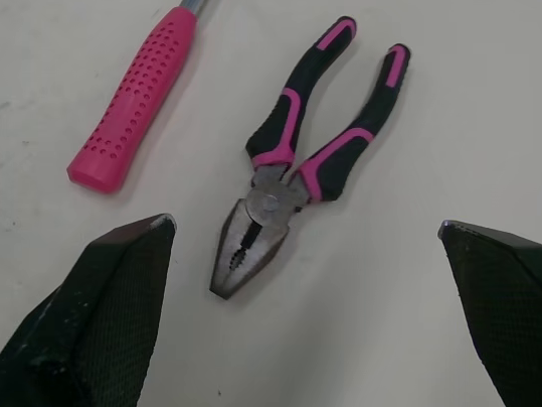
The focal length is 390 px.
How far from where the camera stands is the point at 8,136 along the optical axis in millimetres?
191

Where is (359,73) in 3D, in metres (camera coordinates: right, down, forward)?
(0.048, -0.071, 0.213)

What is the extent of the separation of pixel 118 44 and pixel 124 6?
2.6 cm

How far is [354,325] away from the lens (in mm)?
174

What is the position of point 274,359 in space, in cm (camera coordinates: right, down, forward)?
(0.1, 6.6, 16.7)

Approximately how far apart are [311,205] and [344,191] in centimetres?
1.8

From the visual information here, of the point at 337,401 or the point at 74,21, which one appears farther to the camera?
the point at 74,21

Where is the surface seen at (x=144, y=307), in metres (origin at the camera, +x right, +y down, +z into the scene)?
(-0.026, 0.021, 0.080)

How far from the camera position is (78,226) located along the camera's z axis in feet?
0.590

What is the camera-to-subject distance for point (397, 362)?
0.170 m

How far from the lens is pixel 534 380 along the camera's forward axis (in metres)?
0.067

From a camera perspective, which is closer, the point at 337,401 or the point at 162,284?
the point at 162,284

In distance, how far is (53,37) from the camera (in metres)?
0.209

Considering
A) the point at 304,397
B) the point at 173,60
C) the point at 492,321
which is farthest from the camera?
the point at 173,60

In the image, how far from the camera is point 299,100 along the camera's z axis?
18.9cm

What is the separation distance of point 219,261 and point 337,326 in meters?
0.059

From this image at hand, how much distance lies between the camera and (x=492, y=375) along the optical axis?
80 millimetres

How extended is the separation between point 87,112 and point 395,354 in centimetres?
18.6

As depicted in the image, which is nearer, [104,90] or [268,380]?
[268,380]

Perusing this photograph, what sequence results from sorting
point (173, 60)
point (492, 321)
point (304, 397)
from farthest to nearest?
point (173, 60) → point (304, 397) → point (492, 321)

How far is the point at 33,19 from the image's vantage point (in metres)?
0.211

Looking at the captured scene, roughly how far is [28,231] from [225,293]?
3.70 inches

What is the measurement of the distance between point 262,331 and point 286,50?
0.146 m
